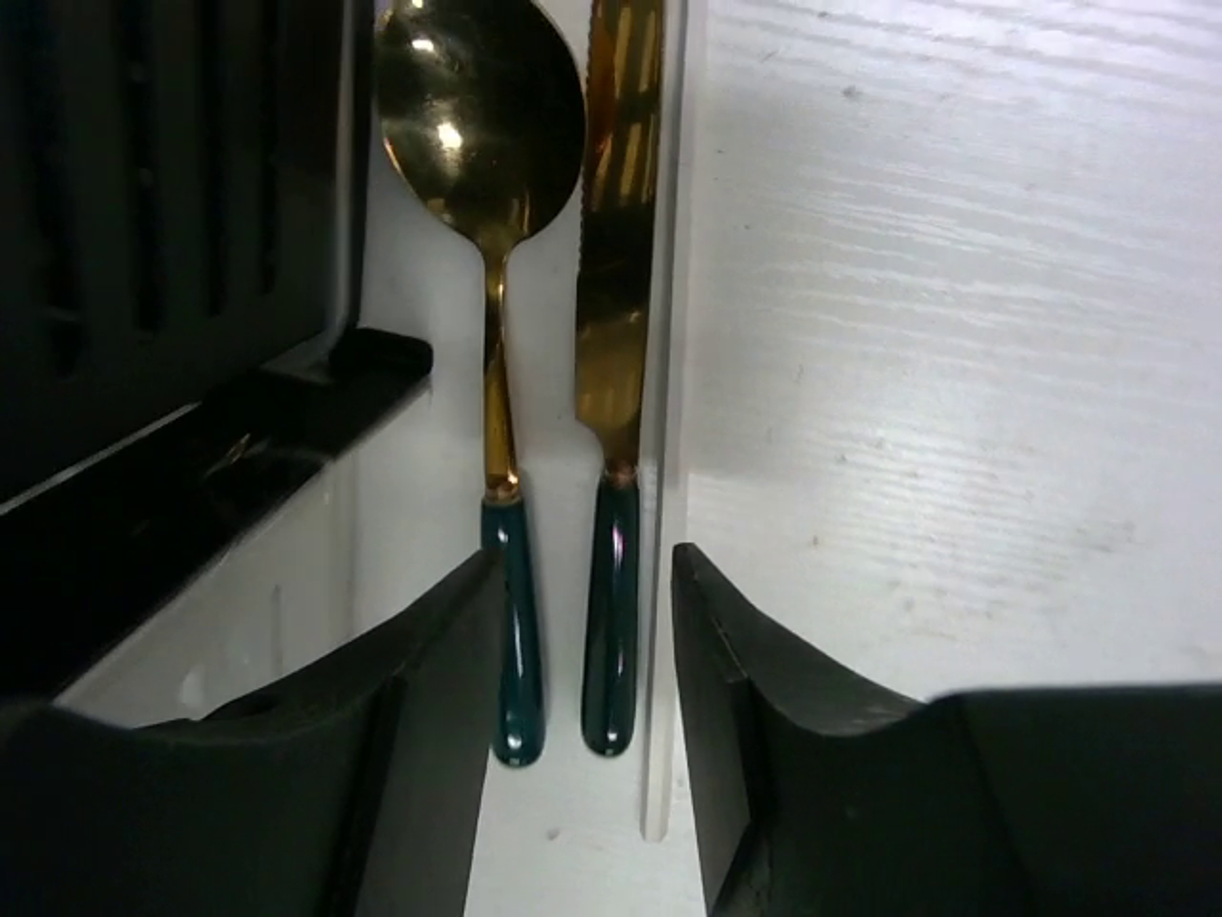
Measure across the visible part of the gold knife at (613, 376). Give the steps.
True size ≈ 1.4 cm
Opposite edges: (575, 375), (642, 378)
Size in pixels = √((642 - 575)² + (378 - 375)²) = 67 px
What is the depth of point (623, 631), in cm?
18.3
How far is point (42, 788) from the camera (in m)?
0.03
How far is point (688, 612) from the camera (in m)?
0.11
